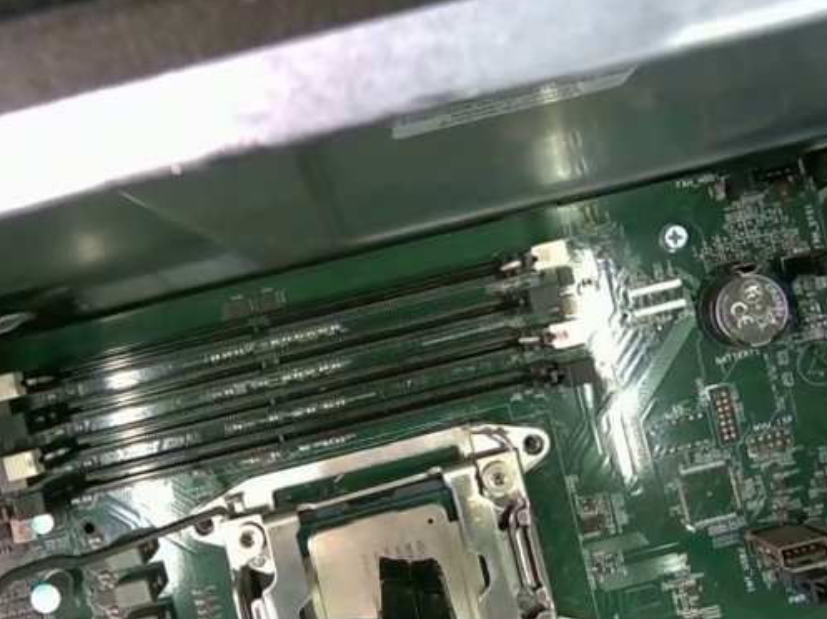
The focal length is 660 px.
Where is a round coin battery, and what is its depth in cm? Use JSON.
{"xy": [746, 307], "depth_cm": 17.9}
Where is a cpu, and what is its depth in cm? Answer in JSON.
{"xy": [338, 566], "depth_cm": 17.6}
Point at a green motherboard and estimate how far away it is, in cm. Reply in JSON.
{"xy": [704, 465], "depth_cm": 18.4}
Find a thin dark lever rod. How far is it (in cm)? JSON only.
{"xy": [90, 556], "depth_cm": 18.1}
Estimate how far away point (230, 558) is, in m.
0.179
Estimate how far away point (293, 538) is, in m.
0.171
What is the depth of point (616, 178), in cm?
17.7
